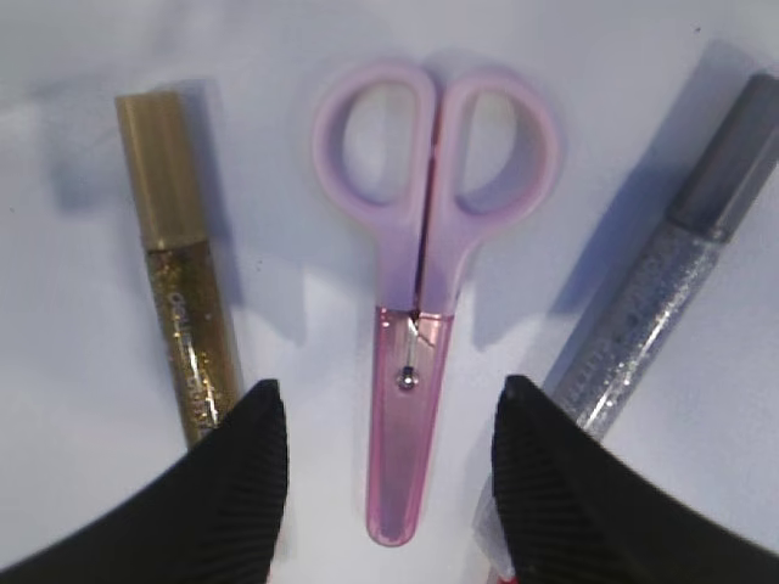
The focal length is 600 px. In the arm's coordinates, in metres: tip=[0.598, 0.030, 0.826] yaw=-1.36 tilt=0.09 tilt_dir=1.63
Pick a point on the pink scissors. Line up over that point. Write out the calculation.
Pink scissors: pixel (420, 280)
Where the gripper would land: (393, 334)
Gap right in the picture ~ 0.006 m
Gap up in the picture ~ 0.013 m
Picture right, in the arm's axes = (cos(yaw), sin(yaw)) = (cos(-1.36), sin(-1.36)) = (0.209, -0.978)
Picture up, in the arm's axes = (-sin(yaw), cos(yaw)) = (0.978, 0.209)
Move = gap right * picture right + gap up * picture up = 0.006 * (0.209, -0.978) + 0.013 * (0.978, 0.209) = (0.014, -0.003) m
Target = tip + move = (0.598, 0.030) + (0.014, -0.003) = (0.612, 0.027) m
Distance to move = sqrt(0.014**2 + (-0.003)**2) = 0.014 m
Lined up to begin with (within 0.02 m)? 0.014 < 0.02, so yes
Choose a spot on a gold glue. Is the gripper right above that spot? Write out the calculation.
Gold glue: pixel (184, 305)
Where the gripper would land: (393, 334)
Gap right in the picture ~ -0.047 m
Gap up in the picture ~ 0.010 m
Picture right, in the arm's axes = (cos(yaw), sin(yaw)) = (cos(-1.36), sin(-1.36)) = (0.209, -0.978)
Picture up, in the arm's axes = (-sin(yaw), cos(yaw)) = (0.978, 0.209)
Move = gap right * picture right + gap up * picture up = -0.047 * (0.209, -0.978) + 0.010 * (0.978, 0.209) = (0.000, 0.048) m
Target = tip + move = (0.598, 0.030) + (0.000, 0.048) = (0.598, 0.078) m
Distance to move = sqrt(0.000**2 + 0.048**2) = 0.048 m
Lined up (within 0.02 m)? 0.048 >= 0.02, so no
